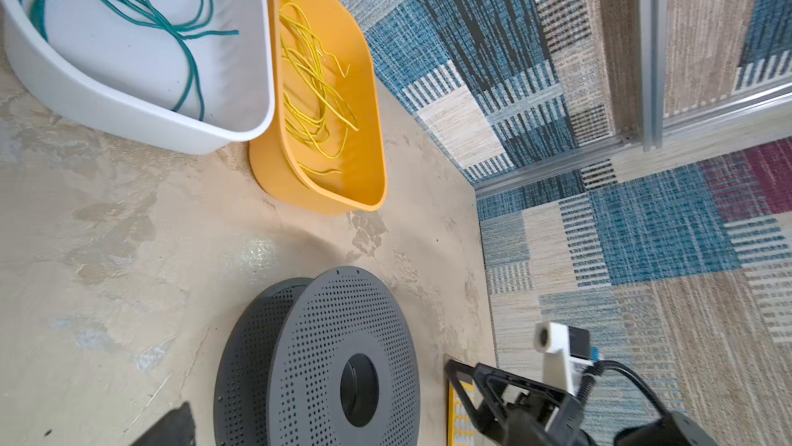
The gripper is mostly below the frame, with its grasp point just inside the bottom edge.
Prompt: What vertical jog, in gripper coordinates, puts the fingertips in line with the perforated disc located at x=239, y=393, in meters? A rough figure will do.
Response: Move 0.14 m down.

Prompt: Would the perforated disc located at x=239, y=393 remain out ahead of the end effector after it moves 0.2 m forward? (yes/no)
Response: No.

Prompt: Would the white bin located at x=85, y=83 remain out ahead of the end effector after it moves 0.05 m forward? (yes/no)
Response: Yes.

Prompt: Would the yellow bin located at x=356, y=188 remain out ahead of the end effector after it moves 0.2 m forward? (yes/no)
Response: Yes.

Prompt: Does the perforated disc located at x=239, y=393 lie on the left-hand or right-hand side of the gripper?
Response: That's left.

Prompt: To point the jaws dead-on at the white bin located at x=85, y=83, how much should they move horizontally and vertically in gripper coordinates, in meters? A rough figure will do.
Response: Aligning the claw with the white bin located at x=85, y=83 in the end effector's frame takes 0.13 m left and 0.08 m up.

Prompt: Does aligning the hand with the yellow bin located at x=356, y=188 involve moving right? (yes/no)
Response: Yes.

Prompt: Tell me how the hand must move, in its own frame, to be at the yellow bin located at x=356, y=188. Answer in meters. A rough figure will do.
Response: Move the gripper 0.01 m right, 0.05 m down and 0.34 m forward.

